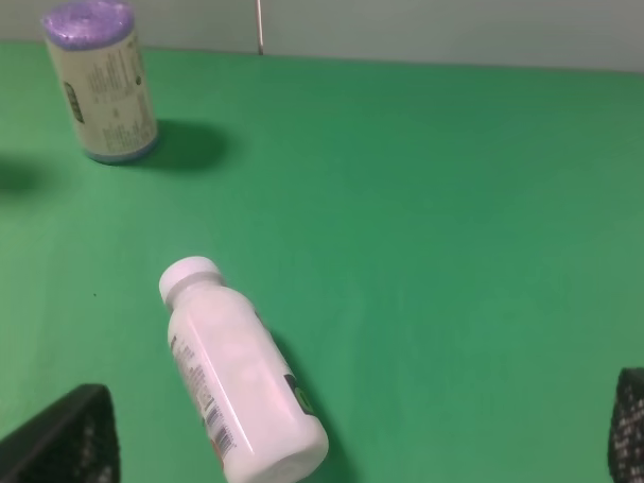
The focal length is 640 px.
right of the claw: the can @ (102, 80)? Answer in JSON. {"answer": false}
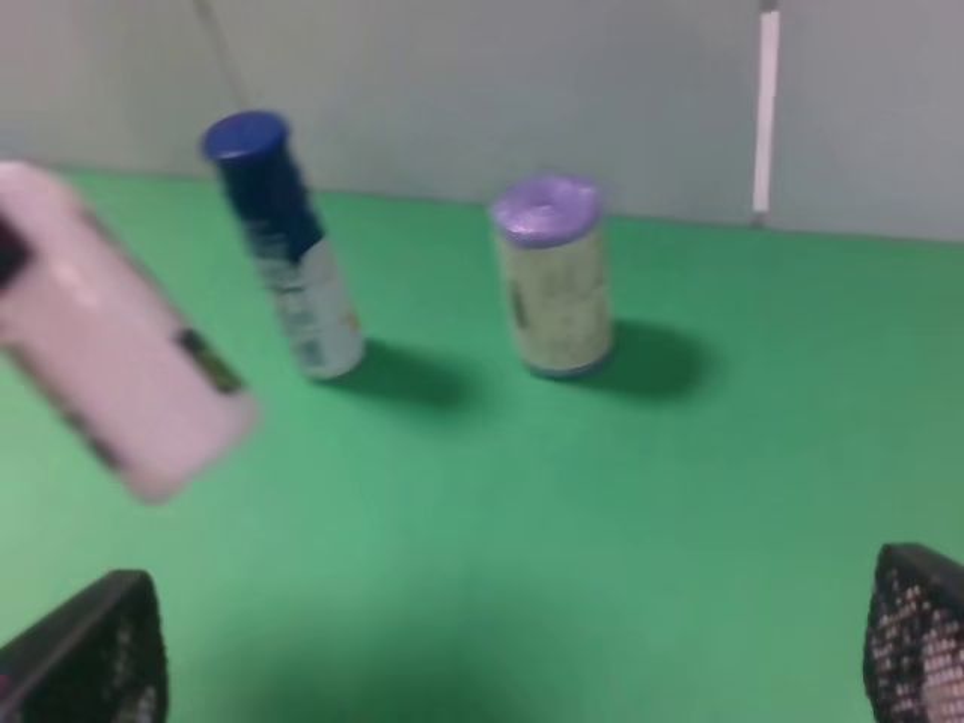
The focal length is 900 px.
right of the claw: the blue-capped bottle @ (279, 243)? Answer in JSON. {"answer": false}
